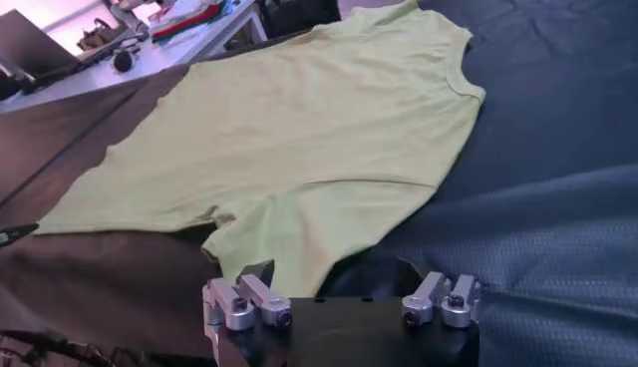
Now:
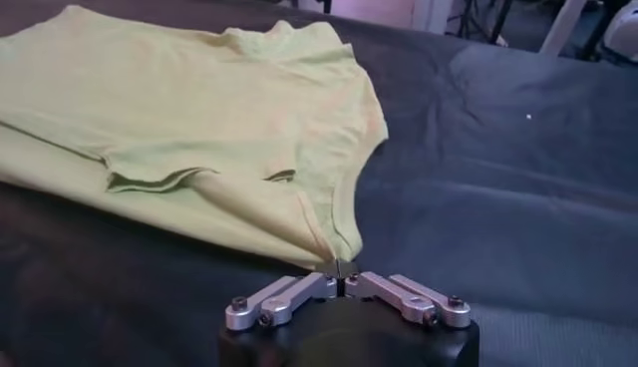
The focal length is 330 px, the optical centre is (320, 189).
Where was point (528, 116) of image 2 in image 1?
out of view
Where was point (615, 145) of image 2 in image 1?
out of view
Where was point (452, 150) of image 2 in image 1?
[602, 36]
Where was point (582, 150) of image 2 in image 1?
out of view
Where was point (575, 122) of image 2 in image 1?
out of view
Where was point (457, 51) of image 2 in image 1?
out of view
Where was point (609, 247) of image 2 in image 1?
out of view
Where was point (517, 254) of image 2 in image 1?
out of view
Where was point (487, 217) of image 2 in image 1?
out of view
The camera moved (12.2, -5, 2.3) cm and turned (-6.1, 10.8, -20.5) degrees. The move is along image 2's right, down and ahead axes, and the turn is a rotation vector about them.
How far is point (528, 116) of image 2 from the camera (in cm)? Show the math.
Same point in image 1: out of view, so can't triangulate
Depth by eye ~ 37.6 cm
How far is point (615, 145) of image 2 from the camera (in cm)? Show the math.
Same point in image 1: out of view, so can't triangulate
Depth by eye ~ 34.6 cm
